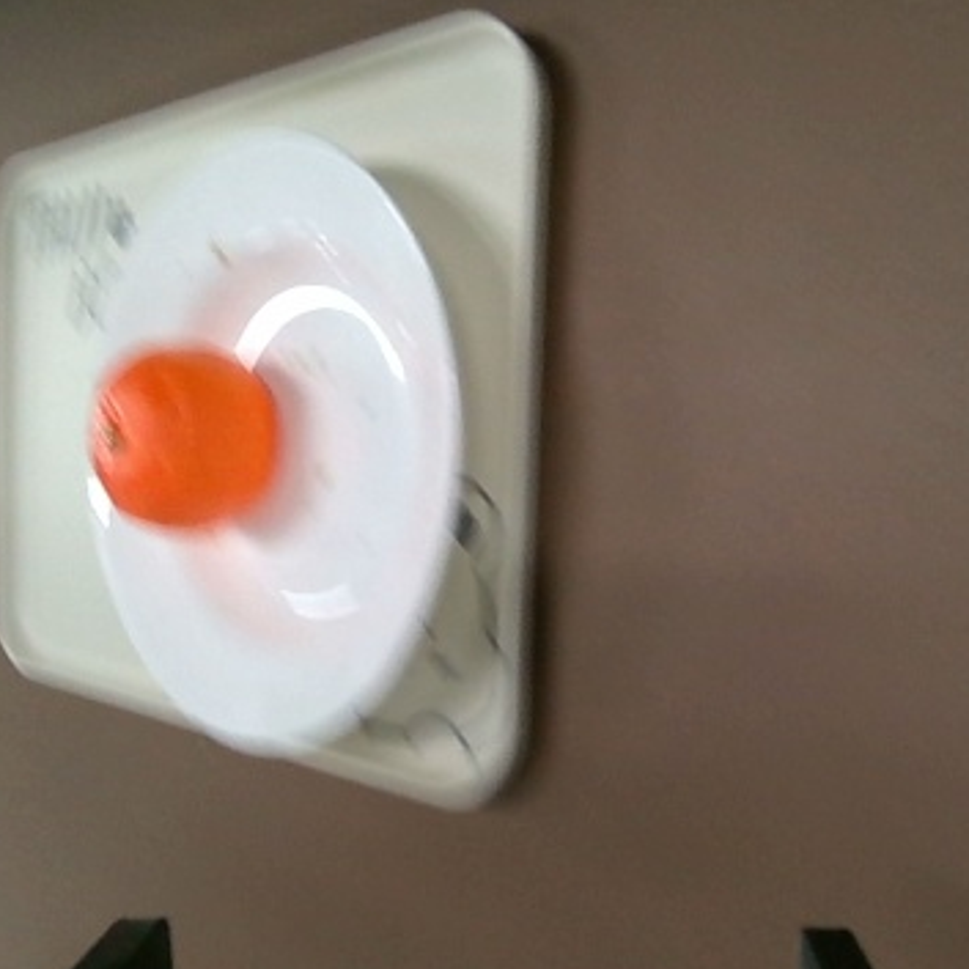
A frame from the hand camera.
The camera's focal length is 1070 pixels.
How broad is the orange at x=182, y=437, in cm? Around 7.0cm across.
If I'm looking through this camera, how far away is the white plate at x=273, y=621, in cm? It's roughly 44.6cm from the lens.
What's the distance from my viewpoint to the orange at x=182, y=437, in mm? 400mm, roughly.
